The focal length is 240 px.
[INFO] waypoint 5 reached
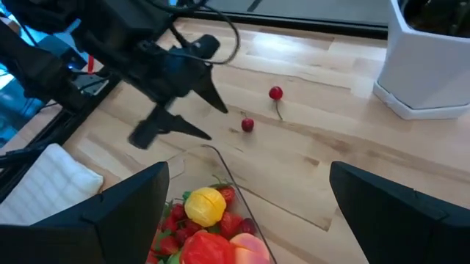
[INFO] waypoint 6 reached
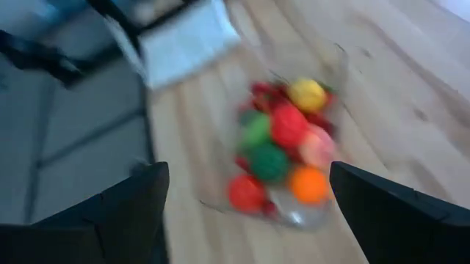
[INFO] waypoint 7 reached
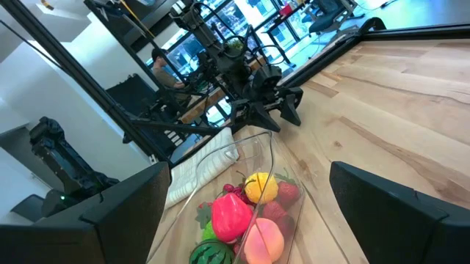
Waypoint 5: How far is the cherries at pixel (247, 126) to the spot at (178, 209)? Taking depth into account, the cherries at pixel (247, 126) and the spot at (178, 209) are 170 millimeters apart.
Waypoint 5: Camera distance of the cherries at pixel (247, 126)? Looking through the camera, the cherries at pixel (247, 126) are about 404 millimeters away.
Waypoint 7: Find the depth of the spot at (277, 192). The spot at (277, 192) sits 345 millimeters from the camera.
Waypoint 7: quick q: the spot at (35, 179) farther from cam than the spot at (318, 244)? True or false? true
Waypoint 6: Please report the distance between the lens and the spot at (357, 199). The spot at (357, 199) sits 89 millimeters from the camera.
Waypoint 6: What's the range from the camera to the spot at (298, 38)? The distance between the camera and the spot at (298, 38) comes out to 493 millimeters.
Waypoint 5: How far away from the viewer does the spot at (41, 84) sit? The camera sees the spot at (41, 84) at a depth of 462 millimeters.
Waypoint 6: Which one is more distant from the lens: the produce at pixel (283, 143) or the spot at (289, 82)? Given the produce at pixel (283, 143) and the spot at (289, 82), the farther one from the lens is the spot at (289, 82).
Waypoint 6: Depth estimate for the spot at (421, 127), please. The picture puts the spot at (421, 127) at a depth of 342 millimeters.
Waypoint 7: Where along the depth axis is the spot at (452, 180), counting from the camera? Relative to the camera, the spot at (452, 180) sits at a depth of 240 millimeters.
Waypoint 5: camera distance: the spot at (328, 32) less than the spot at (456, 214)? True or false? false
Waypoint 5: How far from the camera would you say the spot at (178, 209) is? The distance between the lens and the spot at (178, 209) is 332 millimeters.
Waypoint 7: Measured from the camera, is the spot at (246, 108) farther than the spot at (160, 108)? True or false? false
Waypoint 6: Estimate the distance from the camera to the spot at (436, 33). Judging by eye, the spot at (436, 33) is 391 millimeters from the camera.
